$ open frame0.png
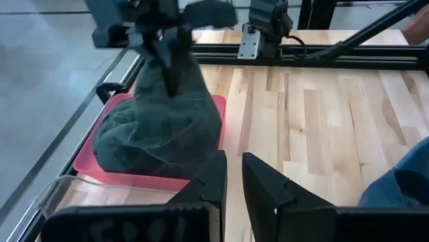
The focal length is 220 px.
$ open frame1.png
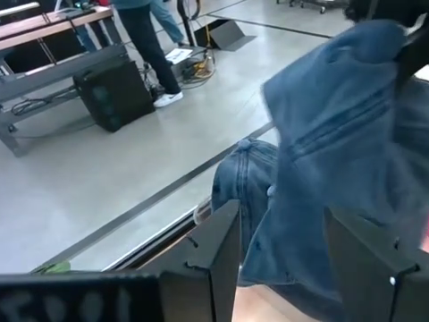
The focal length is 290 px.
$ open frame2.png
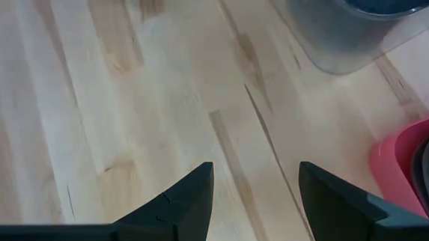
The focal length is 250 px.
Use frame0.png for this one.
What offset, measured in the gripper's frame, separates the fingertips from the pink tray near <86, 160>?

25.2 cm left, 14.7 cm down and 25.4 cm forward to get there.

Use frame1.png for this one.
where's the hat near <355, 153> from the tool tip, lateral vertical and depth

Move the gripper 4.5 cm right, 0.5 cm up and 6.1 cm forward.

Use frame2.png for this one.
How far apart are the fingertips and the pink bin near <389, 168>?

Roughly 10.9 cm.

